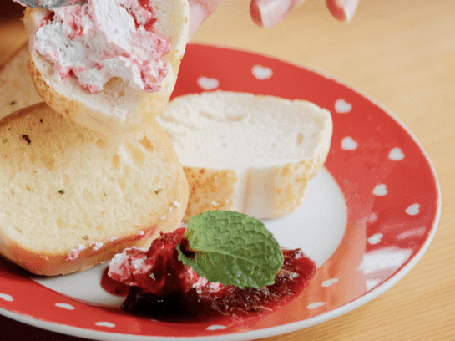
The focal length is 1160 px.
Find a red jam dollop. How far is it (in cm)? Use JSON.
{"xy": [194, 291], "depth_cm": 37.8}
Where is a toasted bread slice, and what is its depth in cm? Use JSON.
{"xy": [71, 190], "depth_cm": 41.1}
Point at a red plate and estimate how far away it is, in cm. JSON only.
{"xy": [339, 199], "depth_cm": 43.0}
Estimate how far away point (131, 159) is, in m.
0.419
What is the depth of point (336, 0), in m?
0.498
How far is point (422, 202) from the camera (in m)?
0.415
